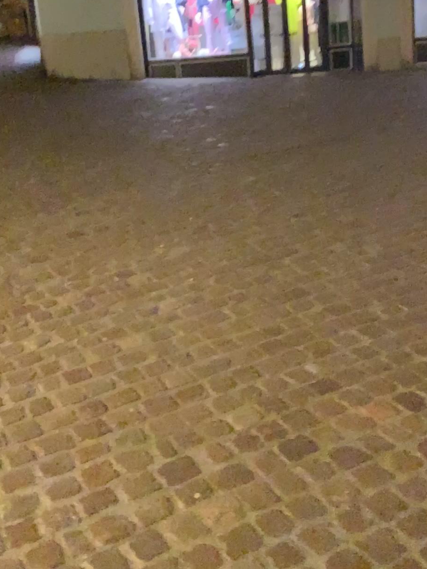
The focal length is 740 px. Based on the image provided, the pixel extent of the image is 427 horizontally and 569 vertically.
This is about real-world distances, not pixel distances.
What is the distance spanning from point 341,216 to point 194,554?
2517mm

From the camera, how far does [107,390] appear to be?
2.50 m

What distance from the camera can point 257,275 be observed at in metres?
3.30

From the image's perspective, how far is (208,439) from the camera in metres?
2.23

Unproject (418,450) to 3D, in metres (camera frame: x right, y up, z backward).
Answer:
(0.58, -0.47, -2.13)

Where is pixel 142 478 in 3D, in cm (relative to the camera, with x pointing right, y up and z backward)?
(-19, -53, -209)

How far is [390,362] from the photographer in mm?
2587

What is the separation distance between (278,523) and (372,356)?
91cm

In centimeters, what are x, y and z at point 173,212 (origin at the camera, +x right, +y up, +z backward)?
(-22, 41, -418)

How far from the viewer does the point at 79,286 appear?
328 centimetres

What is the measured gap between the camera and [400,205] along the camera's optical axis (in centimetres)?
413

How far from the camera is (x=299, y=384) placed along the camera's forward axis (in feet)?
8.17

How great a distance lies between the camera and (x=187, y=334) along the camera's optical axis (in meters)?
2.83

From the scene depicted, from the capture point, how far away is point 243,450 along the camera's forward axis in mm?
2180
